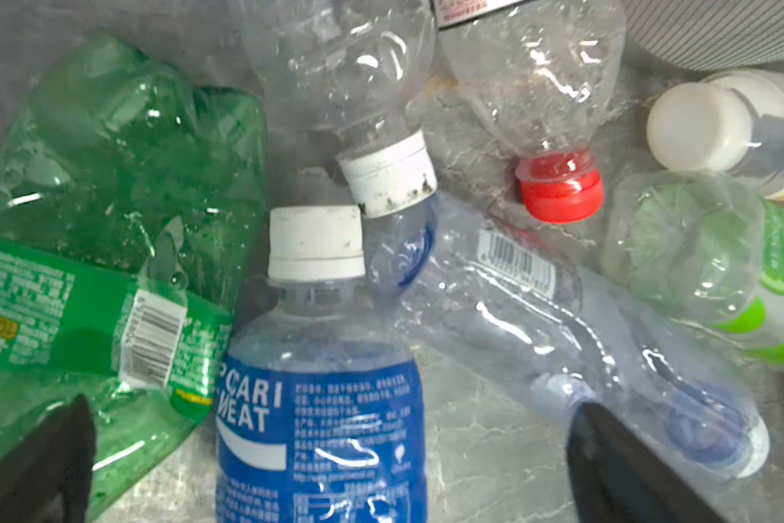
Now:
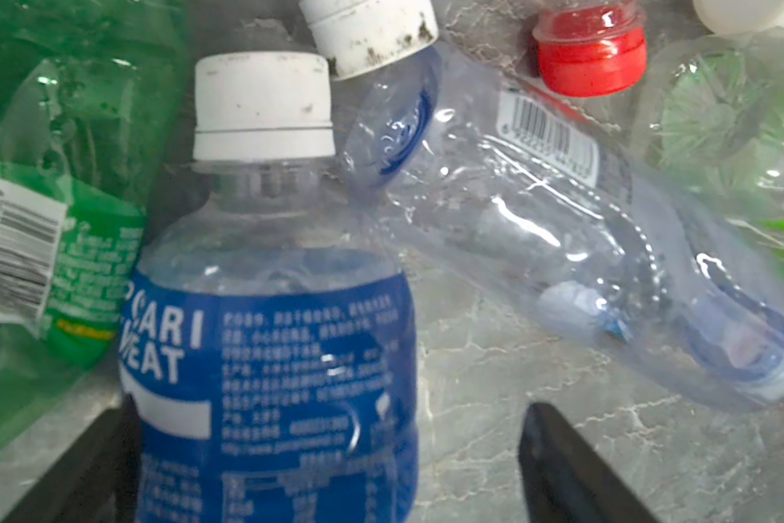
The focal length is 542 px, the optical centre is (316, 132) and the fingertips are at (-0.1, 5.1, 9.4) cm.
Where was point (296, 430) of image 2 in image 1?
[342, 466]
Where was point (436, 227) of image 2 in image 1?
[438, 326]
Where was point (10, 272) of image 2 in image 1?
[147, 355]
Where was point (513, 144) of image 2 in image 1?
[489, 268]
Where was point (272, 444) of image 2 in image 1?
[326, 475]
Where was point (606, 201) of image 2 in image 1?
[563, 309]
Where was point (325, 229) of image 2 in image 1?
[358, 327]
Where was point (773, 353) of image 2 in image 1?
[720, 436]
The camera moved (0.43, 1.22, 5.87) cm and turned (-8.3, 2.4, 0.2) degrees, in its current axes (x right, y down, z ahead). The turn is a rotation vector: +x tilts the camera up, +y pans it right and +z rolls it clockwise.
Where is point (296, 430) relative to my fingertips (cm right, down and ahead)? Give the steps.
Same point in image 1: (342, 466)
Lens distortion: small, but non-square pixels can throw off triangulation
Estimated depth ≈ 9.4 cm
Right of the camera ≈ -0.4 cm
Down from the camera ≈ 4.8 cm
Offset = (right, down, depth) - fingertips = (-0.4, 4.8, 9.4) - (-0.1, 5.1, 9.4) = (-0.3, -0.3, 0.0) cm
Between the fingers? yes
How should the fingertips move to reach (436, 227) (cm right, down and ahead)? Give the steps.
Same point in image 1: (438, 326)
Lens distortion: small
Corrected for the turn = (438, 326) rotated by (8.3, -2.4, -0.2) degrees = (411, 240)
Parallax in x = 411 - 436 = -25 px
Pixels from centre = 411 - 316 = 95 px
Depth = (focal length * move right - pixels from centre * move ahead) / parallax = (542 * 0.43 - 95 * 5.87) / (-25) = (233.06 - 557.65) / (-25) = -324.59 / (-25) = 13.0 cm
Right of the camera ≈ 2.9 cm
Down from the camera ≈ 2.1 cm
Offset = (right, down, depth) - fingertips = (2.9, 2.1, 13.0) - (-0.1, 5.1, 9.4) = (3.0, -3.0, 3.6) cm
Between the fingers? no
